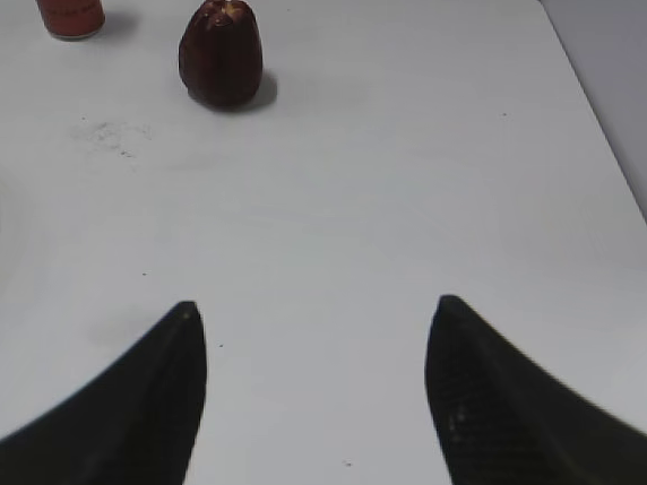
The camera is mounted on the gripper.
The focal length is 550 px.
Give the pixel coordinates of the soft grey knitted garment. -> not in this picture
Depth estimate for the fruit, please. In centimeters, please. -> 45.4
